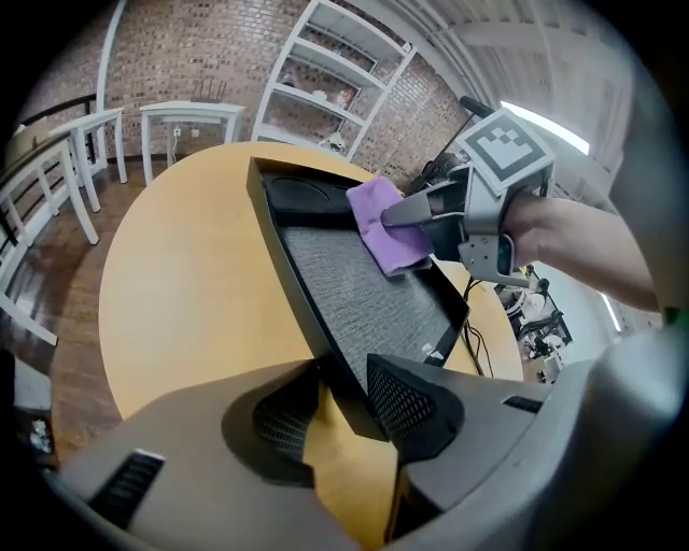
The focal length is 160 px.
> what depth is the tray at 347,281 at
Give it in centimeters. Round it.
The camera is 15cm from the tray at 347,281.
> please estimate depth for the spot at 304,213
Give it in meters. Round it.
Somewhere near 0.18m.
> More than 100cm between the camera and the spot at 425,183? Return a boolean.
true
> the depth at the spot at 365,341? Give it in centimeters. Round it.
13cm.
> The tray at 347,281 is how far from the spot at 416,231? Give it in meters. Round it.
0.11m or so.
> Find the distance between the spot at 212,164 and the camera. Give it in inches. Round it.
Maybe 8in.
